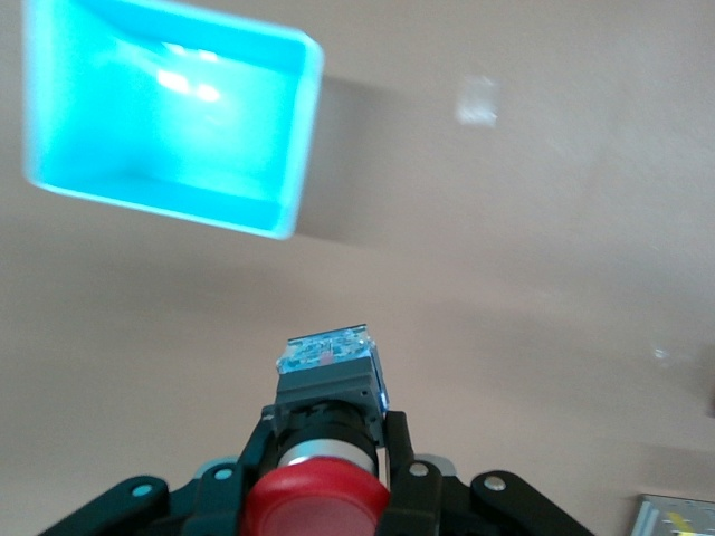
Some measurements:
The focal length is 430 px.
the cyan box at (286, 134)/the red button at (320, 501) farther from lens - the cyan box
the spot at (117, 41)-the spot at (366, 499) closer to camera - the spot at (366, 499)
the spot at (344, 430) vs the spot at (667, 83) closest - the spot at (344, 430)
